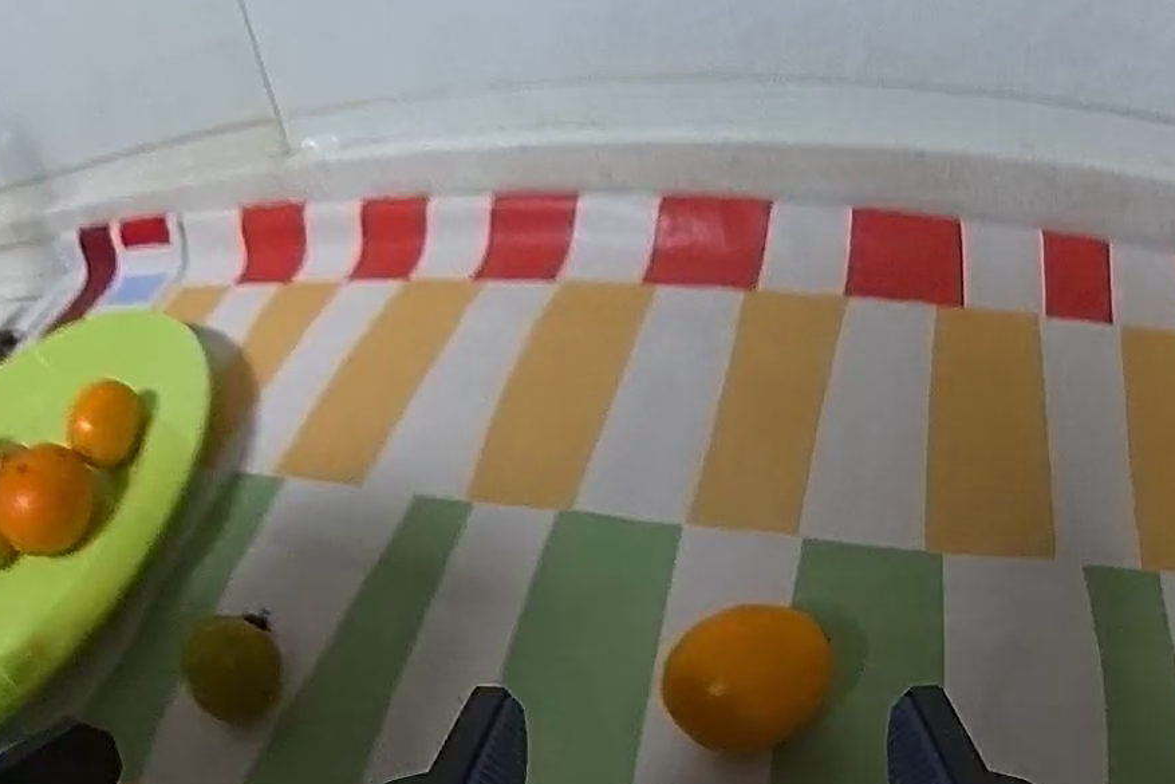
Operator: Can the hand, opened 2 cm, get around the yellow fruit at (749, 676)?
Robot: no
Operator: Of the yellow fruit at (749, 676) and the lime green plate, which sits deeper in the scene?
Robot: the lime green plate
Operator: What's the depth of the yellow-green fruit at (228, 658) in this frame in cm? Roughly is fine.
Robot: 18 cm
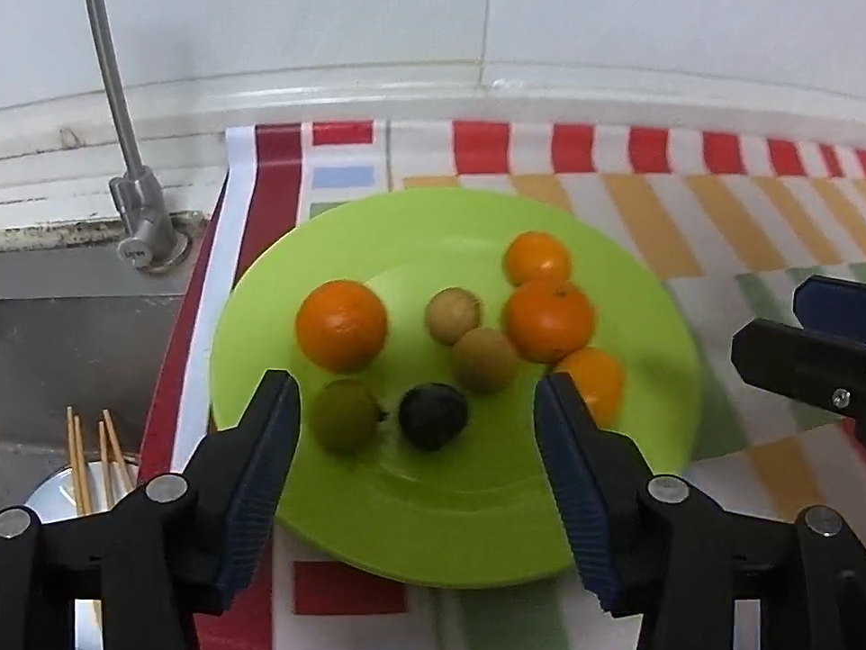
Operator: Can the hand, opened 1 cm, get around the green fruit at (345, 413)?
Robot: no
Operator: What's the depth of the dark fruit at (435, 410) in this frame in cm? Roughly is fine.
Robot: 20 cm
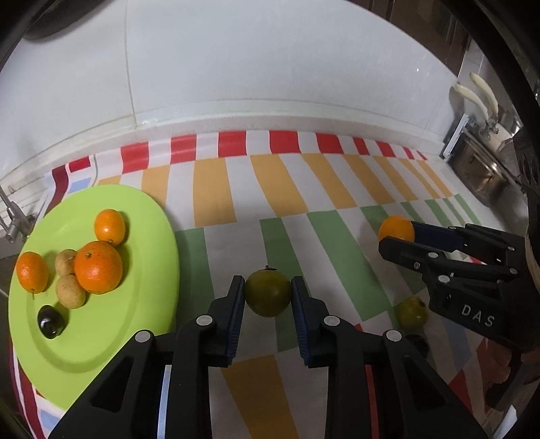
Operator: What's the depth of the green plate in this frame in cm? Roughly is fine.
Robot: 13 cm
